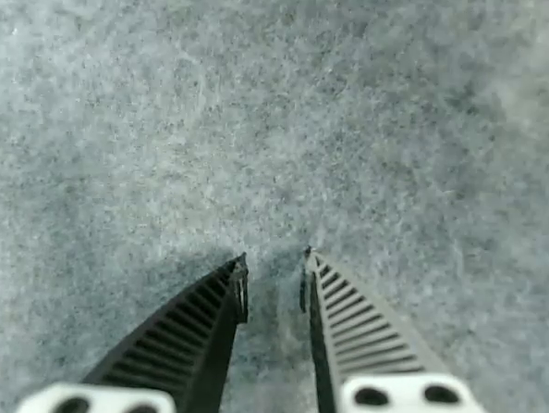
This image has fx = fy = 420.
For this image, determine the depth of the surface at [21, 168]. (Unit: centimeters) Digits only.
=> 14.5
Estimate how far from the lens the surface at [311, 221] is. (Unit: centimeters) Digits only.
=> 12.2
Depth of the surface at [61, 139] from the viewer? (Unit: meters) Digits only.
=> 0.142
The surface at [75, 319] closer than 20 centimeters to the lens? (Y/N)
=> Y.
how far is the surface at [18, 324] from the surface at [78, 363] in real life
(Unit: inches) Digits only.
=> 1.0
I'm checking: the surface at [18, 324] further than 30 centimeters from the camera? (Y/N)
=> N.
